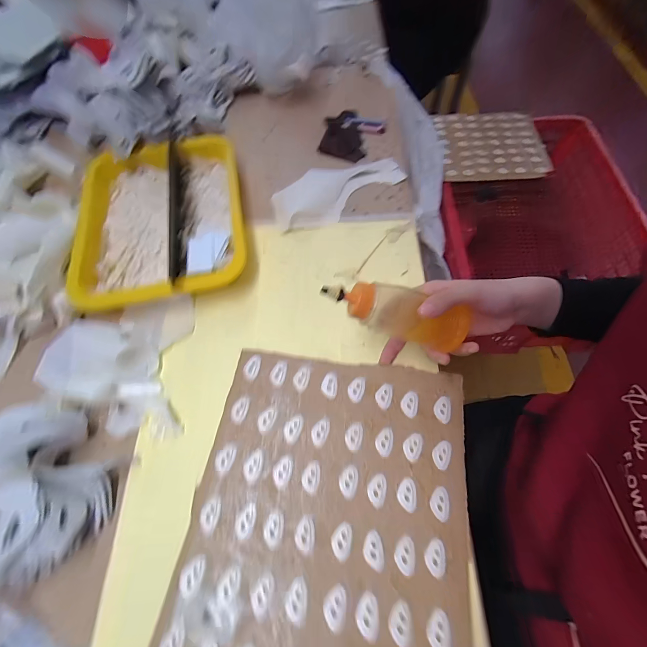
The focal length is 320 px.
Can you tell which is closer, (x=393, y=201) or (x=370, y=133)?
(x=393, y=201)

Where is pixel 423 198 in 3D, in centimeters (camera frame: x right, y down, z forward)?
(22.3, -27.7, 68.0)

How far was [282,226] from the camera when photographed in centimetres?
43.8

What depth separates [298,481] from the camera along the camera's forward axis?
30.1 centimetres

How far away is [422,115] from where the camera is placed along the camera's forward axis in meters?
0.62

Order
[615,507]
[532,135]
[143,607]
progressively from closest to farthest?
1. [615,507]
2. [143,607]
3. [532,135]

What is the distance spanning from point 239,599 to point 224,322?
251 millimetres

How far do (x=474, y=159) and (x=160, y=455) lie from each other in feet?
2.85

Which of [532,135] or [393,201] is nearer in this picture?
[393,201]

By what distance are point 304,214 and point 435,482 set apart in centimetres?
34.7

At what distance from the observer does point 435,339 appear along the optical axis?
0.989 ft

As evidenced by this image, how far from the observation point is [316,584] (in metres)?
0.27

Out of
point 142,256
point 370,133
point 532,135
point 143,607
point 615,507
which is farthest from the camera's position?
point 532,135

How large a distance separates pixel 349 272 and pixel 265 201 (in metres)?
0.17

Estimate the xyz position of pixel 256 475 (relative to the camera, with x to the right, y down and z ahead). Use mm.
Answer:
(-59, 139, 305)

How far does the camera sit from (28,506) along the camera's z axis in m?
0.28

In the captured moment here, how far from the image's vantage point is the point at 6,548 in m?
0.27

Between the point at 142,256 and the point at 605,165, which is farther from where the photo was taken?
the point at 605,165

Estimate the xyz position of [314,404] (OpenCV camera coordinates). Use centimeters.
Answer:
(-0.7, 8.2, 33.4)

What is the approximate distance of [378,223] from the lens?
42.9cm

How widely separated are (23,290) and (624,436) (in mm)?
611

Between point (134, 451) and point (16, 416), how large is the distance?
100mm

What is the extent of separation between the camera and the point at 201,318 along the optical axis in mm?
379
